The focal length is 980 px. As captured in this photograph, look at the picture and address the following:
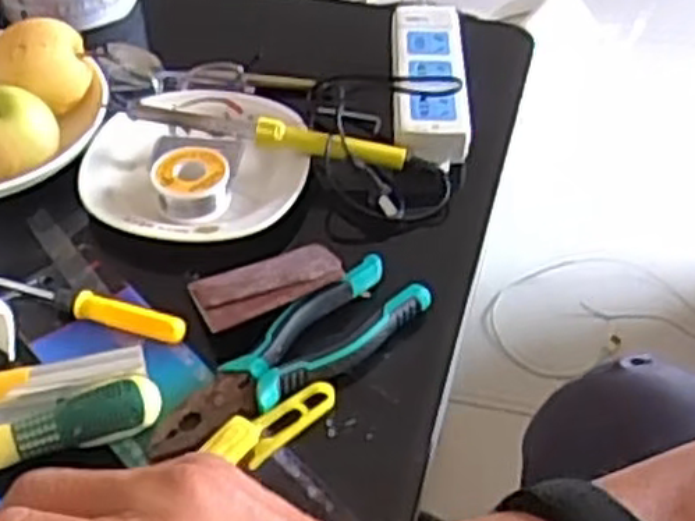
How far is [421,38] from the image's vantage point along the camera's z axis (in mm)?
786

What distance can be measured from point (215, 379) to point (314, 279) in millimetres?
90

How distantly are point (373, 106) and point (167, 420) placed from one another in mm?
310

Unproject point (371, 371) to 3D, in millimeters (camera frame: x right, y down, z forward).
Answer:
(14, 68, 599)

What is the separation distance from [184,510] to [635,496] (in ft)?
0.512

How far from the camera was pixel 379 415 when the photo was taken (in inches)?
22.70

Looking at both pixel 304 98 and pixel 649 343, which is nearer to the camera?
pixel 304 98

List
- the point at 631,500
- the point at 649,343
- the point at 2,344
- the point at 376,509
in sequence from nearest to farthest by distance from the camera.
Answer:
the point at 631,500 → the point at 376,509 → the point at 2,344 → the point at 649,343

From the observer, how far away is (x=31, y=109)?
67.6cm

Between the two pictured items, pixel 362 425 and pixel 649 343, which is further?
pixel 649 343

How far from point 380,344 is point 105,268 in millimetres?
194

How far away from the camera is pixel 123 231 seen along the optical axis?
25.77 inches

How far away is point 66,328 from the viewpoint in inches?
24.25

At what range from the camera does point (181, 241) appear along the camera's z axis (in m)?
0.649

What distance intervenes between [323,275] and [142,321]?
0.117 meters

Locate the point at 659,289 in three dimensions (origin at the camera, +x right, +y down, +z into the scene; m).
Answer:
(0.373, 0.034, 1.187)

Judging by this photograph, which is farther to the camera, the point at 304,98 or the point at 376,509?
the point at 304,98

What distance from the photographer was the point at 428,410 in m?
0.584

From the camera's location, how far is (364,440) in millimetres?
563

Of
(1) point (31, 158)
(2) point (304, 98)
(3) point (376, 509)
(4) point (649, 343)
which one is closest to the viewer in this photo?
(3) point (376, 509)

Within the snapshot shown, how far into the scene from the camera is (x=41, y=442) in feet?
1.770

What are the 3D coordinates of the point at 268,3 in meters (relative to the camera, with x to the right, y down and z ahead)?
(-0.071, -0.230, 0.875)

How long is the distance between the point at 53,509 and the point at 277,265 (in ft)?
1.204
